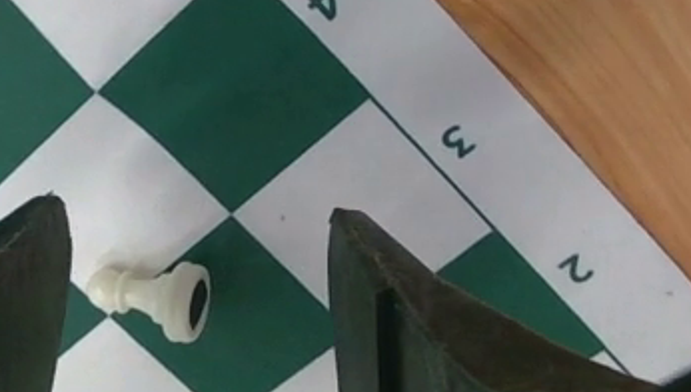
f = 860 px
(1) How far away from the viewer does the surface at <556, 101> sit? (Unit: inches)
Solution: Close to 6.6 in.
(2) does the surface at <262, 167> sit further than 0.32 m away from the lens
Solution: No
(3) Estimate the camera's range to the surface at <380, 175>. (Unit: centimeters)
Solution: Its depth is about 17.1 cm.
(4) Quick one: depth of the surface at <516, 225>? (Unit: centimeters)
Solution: Close to 17.6 cm.
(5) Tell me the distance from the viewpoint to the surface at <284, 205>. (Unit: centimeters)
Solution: Estimated at 17.3 cm.
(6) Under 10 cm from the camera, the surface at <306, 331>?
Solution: No
